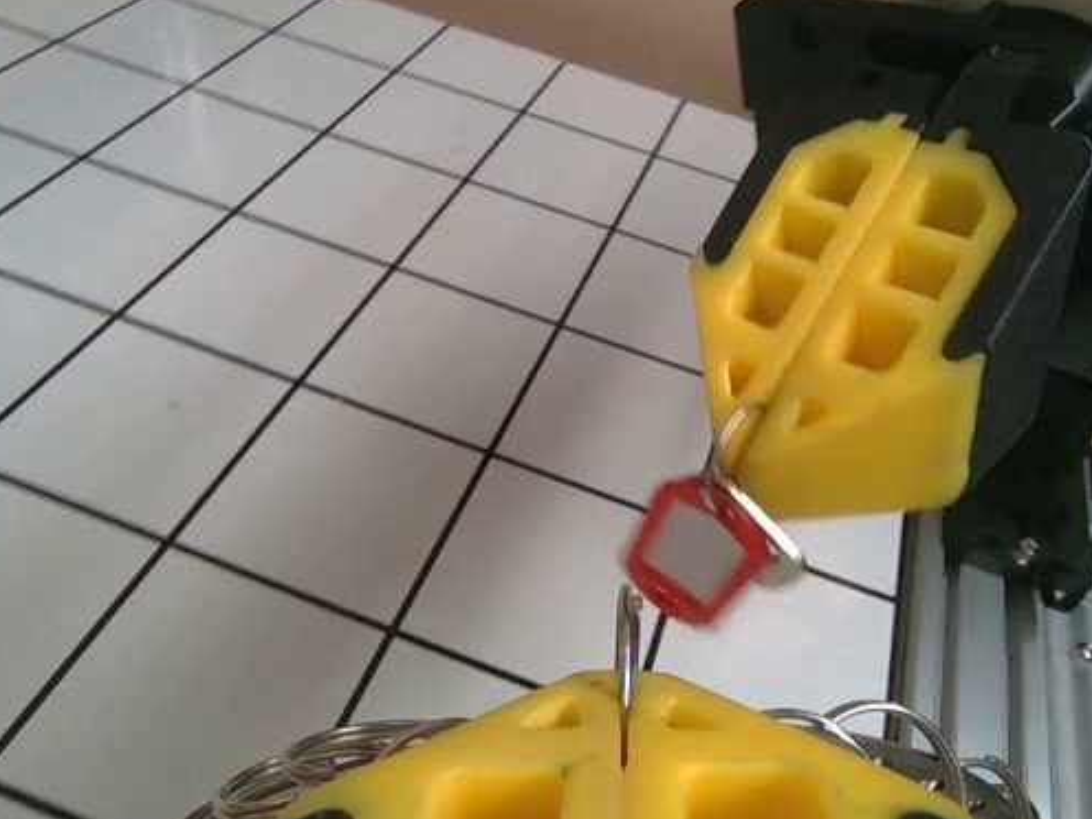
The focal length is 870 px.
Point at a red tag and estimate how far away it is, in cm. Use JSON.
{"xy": [692, 555], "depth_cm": 13.8}
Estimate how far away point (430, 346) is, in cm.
45.2
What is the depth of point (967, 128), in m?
0.14
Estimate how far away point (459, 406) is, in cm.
42.9
